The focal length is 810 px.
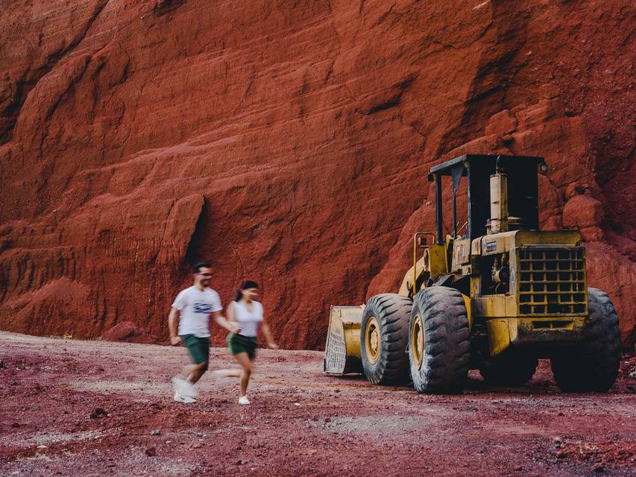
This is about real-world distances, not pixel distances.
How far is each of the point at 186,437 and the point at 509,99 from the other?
16.5 meters

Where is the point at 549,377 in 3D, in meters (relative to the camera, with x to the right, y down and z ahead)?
(4.18, 2.50, 14.59)

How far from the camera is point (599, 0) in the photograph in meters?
20.9

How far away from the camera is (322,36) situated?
80.0 ft

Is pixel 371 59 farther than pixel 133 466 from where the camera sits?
Yes

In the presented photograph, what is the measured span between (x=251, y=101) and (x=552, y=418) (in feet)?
60.2

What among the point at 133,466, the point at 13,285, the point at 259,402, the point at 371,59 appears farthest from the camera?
the point at 13,285

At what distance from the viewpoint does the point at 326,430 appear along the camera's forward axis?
7.57 m

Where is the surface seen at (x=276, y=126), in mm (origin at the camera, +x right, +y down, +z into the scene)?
(-1228, -3302, 23956)

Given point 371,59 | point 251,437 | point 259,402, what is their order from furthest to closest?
point 371,59
point 259,402
point 251,437

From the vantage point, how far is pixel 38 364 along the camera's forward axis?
1403 cm

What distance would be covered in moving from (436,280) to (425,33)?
11.6 meters

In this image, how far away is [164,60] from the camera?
2720 cm

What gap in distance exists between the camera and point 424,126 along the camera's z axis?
2215cm

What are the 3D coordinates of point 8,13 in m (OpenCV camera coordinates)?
(-11.69, -8.52, 30.89)

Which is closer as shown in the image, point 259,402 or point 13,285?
point 259,402

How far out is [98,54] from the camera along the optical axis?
2832cm

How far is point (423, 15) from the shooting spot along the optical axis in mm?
22369

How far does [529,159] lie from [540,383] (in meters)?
3.94

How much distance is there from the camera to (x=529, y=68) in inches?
844

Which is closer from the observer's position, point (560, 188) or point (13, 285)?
point (560, 188)

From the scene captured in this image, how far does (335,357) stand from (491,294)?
12.8 feet

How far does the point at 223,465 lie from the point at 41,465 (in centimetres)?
137
